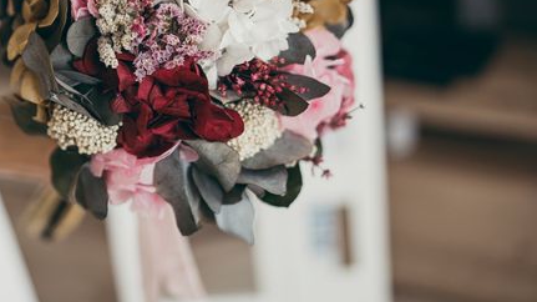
Question: How long do you think the burgundy flower at column 161, row 105 is in inches? Format: JSON
Answer: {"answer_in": 5}

Question: I'm wondering how far the bridal bouquet at column 175, row 39 is from the burgundy flower at column 161, row 105. Measure in inches. Format: JSON
Answer: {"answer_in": 2}

